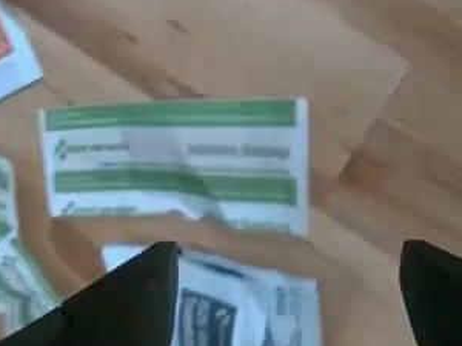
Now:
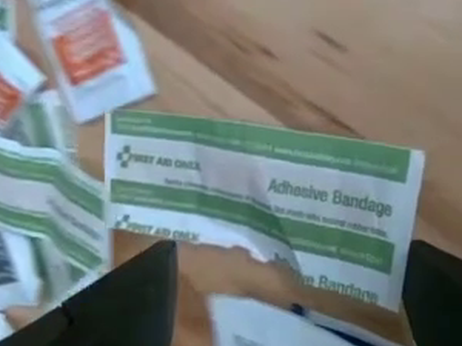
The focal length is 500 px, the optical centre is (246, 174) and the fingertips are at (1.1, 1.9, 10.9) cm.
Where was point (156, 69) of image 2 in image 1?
[41, 56]
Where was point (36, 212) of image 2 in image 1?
out of view
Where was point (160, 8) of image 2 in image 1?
[41, 3]
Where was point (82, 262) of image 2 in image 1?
out of view
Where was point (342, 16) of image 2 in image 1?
[186, 5]
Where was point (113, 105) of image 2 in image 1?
[8, 90]
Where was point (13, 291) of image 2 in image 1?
out of view
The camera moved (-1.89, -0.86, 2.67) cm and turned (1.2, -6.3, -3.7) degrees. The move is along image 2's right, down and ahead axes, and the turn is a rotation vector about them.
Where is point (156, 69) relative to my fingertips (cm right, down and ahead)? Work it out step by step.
In image 1: (41, 56)
Lens distortion: small
With the camera's turn undone = (41, 56) rotated by (-1.2, 6.3, 3.7) degrees = (111, 60)
Shift in x = 111 - 156 = -45 px
Pixels from centre = 111 - 246 = -135 px
Depth = (focal length * move right - pixels from centre * move ahead) / shift = (500 * (-1.89) - (-135) * 2.67) / (-45) = (-945 - (-360.45)) / (-45) = -584.55 / (-45) = 13.0 cm
Right of the camera = (x - centre x) * depth / focal length = (156 - 246) * 13.0 / 500 = -2.3 cm
Down from the camera = (y - centre y) * depth / focal length = (69 - 174) * 13.0 / 500 = -2.7 cm
Offset = (right, down, depth) - fingertips = (-2.3, -2.7, 13.0) - (1.1, 1.9, 10.9) = (-3.4, -4.6, 2.1) cm
Between the fingers? no
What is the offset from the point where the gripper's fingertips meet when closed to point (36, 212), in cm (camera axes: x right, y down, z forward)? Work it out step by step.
In image 1: out of view, so can't triangulate
Depth by eye ≈ 16.6 cm
Right of the camera = (x - centre x) * depth / focal length = (36 - 246) * 16.6 / 500 = -7.0 cm
Down from the camera = (y - centre y) * depth / focal length = (212 - 174) * 16.6 / 500 = 1.3 cm
Offset = (right, down, depth) - fingertips = (-7.0, 1.3, 16.6) - (1.1, 1.9, 10.9) = (-8.1, -0.6, 5.7) cm
Between the fingers? no
